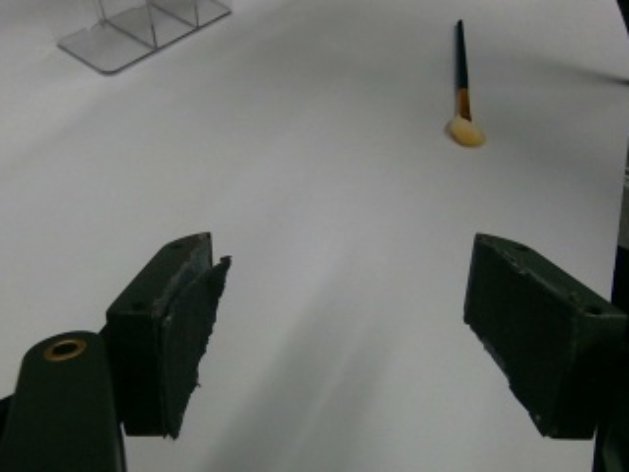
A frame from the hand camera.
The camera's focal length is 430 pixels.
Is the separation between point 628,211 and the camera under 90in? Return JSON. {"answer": true}
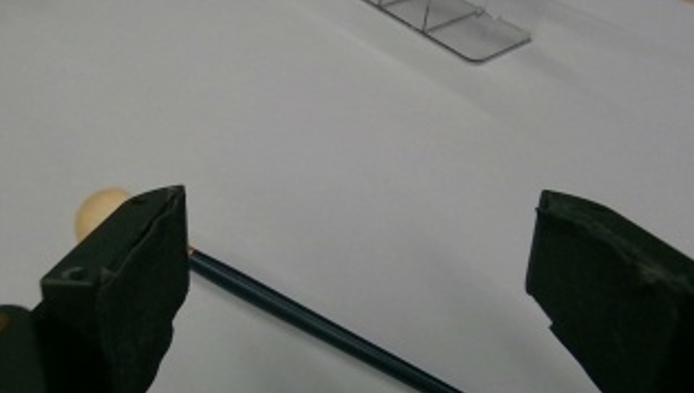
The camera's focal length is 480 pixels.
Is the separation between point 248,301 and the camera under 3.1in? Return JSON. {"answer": false}
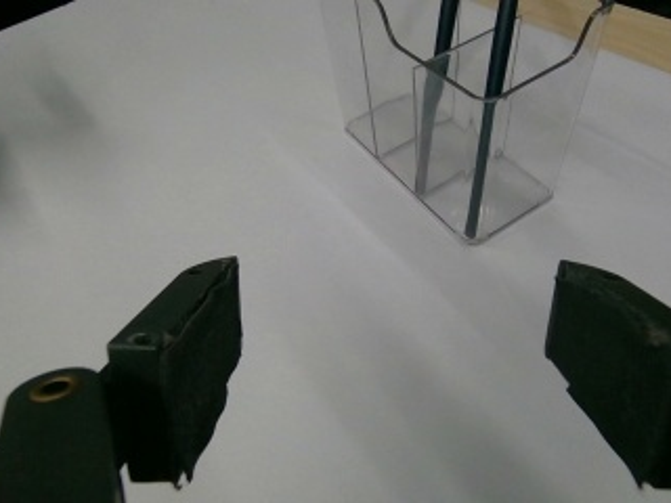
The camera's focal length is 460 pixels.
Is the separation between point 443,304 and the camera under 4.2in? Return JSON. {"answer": false}
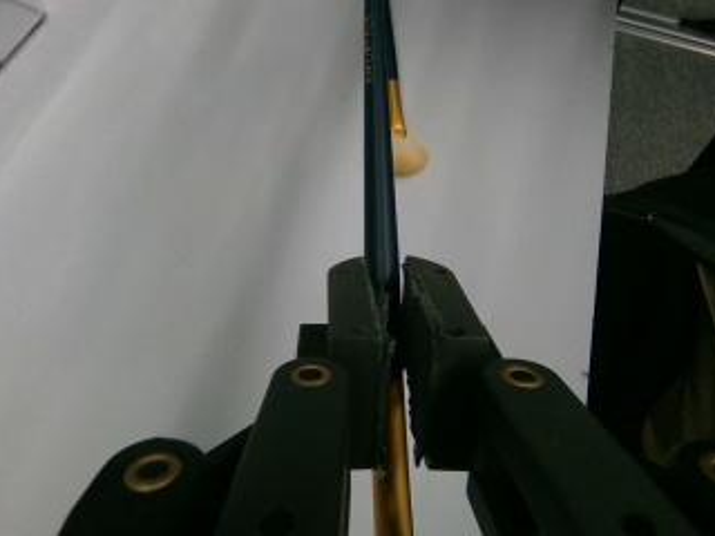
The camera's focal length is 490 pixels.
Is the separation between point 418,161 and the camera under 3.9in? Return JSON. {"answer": false}
